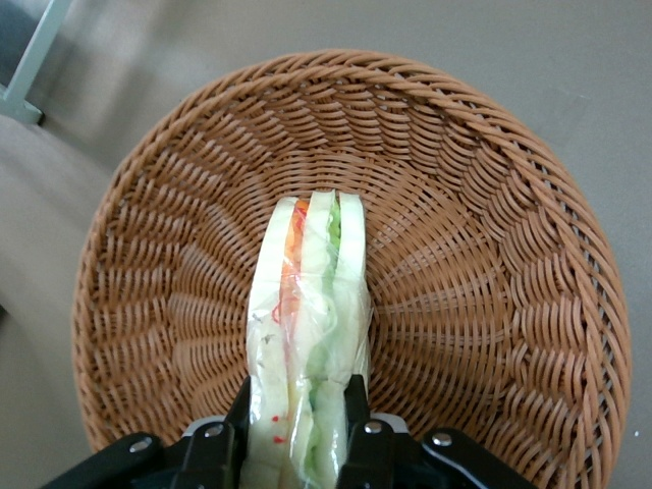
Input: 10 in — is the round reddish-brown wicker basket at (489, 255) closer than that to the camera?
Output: yes
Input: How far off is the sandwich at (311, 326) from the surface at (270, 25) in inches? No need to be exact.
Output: 9 in
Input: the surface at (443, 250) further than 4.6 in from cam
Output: yes
